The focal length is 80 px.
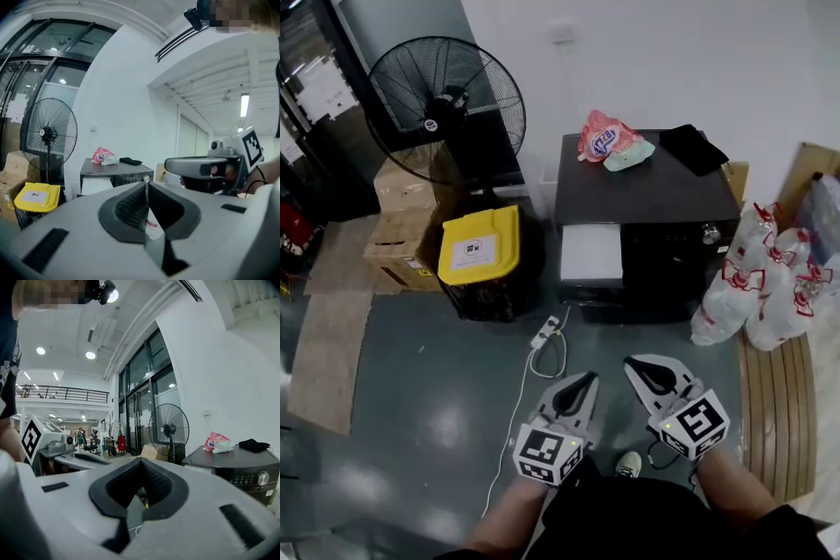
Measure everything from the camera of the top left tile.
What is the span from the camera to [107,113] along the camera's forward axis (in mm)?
1248

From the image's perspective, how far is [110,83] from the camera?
1241 mm

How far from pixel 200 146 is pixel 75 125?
15.373 ft

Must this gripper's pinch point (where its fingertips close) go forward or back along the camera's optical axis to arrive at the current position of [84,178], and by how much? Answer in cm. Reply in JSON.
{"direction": "forward", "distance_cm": 34.3}

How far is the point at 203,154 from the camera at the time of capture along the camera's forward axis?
3.857 m

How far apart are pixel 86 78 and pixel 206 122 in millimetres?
4782

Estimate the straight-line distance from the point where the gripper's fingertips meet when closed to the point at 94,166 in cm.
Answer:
69.3

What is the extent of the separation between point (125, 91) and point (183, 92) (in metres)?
1.625

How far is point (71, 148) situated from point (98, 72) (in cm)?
131.7

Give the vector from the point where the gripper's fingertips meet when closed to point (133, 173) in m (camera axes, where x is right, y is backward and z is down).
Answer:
(-0.070, -0.512, 0.211)

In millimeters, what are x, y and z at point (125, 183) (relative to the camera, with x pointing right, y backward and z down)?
(-115, -572, 325)

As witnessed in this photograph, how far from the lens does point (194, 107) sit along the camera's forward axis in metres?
2.510

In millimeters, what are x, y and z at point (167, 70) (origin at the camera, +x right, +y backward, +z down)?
(474, -1163, -1239)

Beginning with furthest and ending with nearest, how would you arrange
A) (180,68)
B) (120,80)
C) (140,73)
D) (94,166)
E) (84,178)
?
(140,73)
(120,80)
(180,68)
(94,166)
(84,178)

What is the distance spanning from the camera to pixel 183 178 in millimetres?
145

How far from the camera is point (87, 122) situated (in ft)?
3.623

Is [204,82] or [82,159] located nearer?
[82,159]

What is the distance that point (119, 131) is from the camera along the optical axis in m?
1.364

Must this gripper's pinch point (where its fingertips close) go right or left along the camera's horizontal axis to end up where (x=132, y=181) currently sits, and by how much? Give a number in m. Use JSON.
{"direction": "left", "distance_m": 0.076}

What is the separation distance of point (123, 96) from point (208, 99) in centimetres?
236.8

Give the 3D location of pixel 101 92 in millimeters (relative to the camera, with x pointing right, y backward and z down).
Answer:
(-628, -1183, -770)

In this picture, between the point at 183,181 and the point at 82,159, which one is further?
the point at 82,159

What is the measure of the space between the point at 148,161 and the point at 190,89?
6.895ft

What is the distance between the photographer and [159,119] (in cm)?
183.6

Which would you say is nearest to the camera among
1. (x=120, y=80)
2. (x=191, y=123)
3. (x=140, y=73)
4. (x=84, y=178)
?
(x=84, y=178)

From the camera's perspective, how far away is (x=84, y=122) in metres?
1.089

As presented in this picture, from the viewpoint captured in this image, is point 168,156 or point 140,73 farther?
point 168,156
